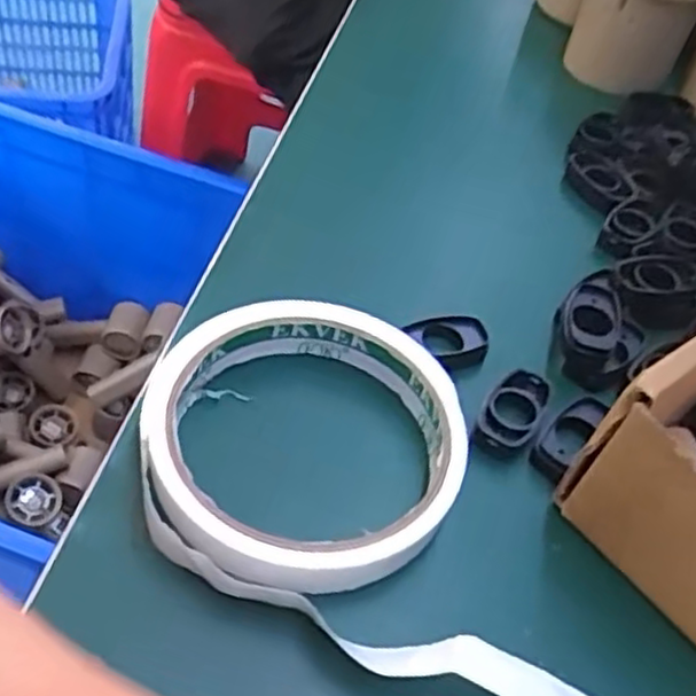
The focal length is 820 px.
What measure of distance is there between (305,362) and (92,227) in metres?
0.80

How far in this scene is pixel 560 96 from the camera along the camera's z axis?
1.444ft

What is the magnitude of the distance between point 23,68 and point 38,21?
88 millimetres

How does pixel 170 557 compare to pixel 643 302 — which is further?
pixel 643 302

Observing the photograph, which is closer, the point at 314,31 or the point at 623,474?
the point at 623,474

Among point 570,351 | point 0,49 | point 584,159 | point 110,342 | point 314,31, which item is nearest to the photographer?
point 570,351

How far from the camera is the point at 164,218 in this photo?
0.96 metres

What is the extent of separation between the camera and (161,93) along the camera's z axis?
1.08 metres

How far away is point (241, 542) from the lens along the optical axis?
207mm

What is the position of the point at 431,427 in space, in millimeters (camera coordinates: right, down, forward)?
(25, 24, 251)

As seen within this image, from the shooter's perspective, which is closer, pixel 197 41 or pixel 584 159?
pixel 584 159

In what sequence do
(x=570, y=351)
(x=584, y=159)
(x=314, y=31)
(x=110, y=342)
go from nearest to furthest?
(x=570, y=351), (x=584, y=159), (x=314, y=31), (x=110, y=342)

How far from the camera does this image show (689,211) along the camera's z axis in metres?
0.33

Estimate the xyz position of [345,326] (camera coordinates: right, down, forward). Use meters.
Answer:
(-0.001, -0.007, 0.262)

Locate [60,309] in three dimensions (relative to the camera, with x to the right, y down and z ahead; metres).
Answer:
(-0.385, -0.052, 1.072)

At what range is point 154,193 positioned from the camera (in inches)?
36.83

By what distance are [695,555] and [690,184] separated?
0.19 m

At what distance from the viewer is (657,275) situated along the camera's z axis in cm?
30.0

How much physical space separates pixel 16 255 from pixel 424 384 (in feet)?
3.04

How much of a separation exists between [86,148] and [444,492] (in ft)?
2.64

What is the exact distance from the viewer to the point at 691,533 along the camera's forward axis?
0.20m

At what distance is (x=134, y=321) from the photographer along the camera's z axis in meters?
1.05

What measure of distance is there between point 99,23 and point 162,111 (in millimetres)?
268
